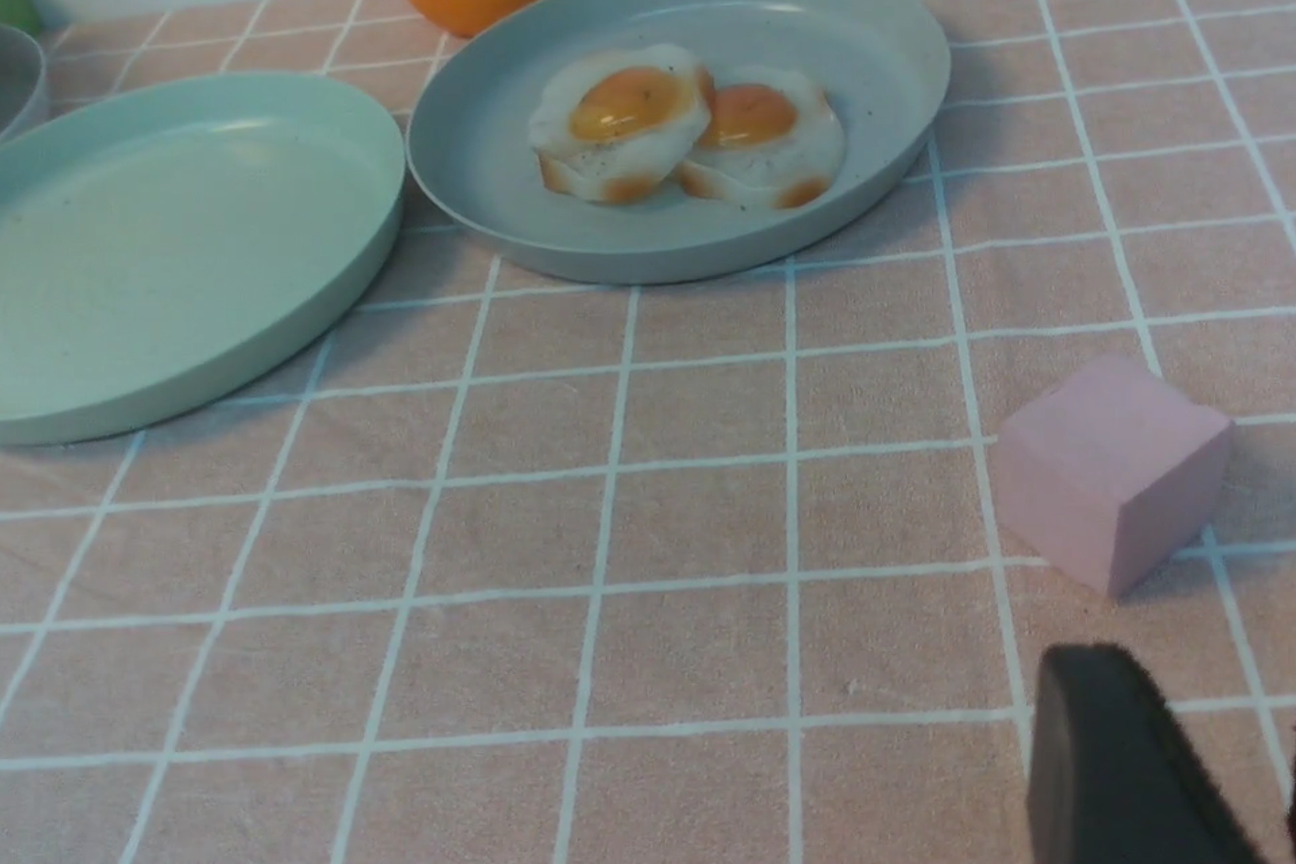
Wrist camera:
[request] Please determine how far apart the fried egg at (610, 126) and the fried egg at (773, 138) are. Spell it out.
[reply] Six centimetres
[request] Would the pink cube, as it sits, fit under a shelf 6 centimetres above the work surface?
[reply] Yes
